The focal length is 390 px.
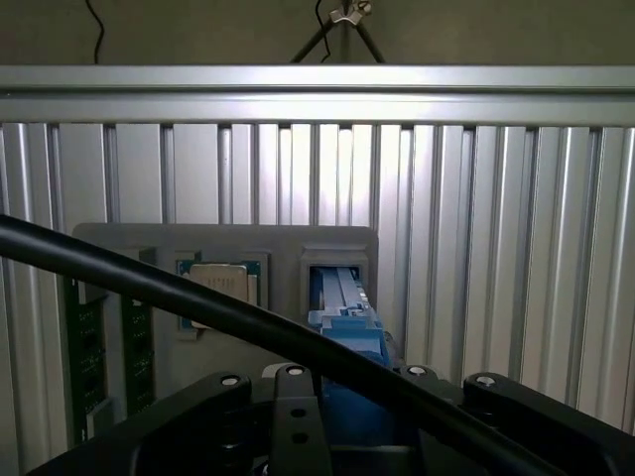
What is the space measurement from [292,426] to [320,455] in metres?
0.011

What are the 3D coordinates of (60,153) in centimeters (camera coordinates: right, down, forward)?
(-17.7, -6.1, 26.6)

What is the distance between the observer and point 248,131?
259 millimetres

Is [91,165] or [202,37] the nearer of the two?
[91,165]

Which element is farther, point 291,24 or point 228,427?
point 291,24

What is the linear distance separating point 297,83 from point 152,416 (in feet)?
0.727

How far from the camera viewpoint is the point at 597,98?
0.820 feet

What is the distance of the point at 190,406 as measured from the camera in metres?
0.090

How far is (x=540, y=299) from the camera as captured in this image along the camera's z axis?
263 mm

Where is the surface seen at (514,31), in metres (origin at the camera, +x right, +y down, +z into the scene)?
(0.548, -0.587, 1.073)

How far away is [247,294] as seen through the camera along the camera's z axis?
9.71 inches

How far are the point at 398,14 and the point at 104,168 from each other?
41.91 inches

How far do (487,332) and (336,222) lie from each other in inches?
5.06

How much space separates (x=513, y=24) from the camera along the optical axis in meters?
1.072

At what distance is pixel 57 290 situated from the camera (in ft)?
0.908

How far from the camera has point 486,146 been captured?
0.836ft

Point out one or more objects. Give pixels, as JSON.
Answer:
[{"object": "black cable", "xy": [150, 288]}, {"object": "blue carrier", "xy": [348, 321]}]

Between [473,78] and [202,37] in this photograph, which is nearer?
[473,78]
